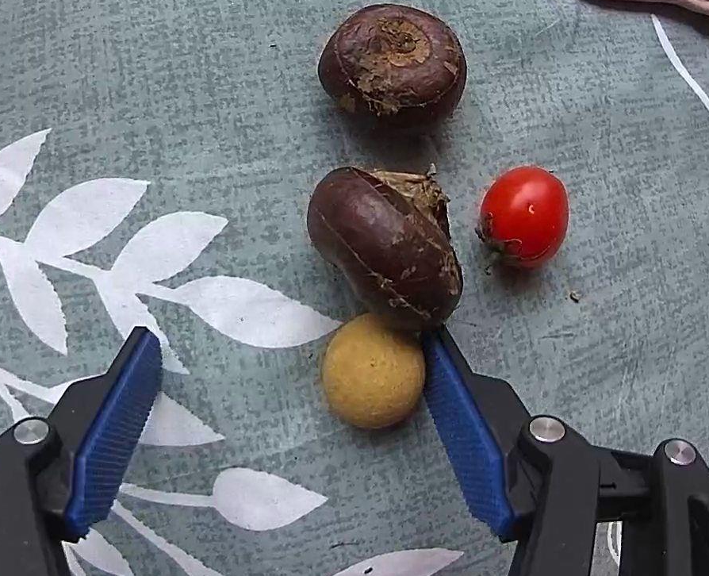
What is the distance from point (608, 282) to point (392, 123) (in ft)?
0.29

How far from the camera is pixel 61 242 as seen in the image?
116 mm

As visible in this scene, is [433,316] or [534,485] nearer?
[534,485]

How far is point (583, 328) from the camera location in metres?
0.14

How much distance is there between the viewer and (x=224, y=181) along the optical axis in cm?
12.7

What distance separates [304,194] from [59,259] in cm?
7.1

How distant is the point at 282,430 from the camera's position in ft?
0.41

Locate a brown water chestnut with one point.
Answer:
[385,245]

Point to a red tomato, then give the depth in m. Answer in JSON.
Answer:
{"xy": [524, 217], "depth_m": 0.123}

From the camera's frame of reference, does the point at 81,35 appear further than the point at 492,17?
No

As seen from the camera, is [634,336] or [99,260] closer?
[99,260]

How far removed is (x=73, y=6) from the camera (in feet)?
0.40

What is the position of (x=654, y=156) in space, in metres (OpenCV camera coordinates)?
(0.118, -0.044, 0.159)

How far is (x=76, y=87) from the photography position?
0.395ft

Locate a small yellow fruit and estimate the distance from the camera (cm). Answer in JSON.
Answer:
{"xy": [373, 370], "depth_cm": 11.0}

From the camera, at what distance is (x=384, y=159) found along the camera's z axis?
139 millimetres

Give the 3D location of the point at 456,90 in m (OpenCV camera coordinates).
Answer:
(0.029, -0.053, 0.125)

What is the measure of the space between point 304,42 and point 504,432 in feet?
0.40

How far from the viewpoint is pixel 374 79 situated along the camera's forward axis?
0.12 metres

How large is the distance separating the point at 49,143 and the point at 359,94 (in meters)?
0.09
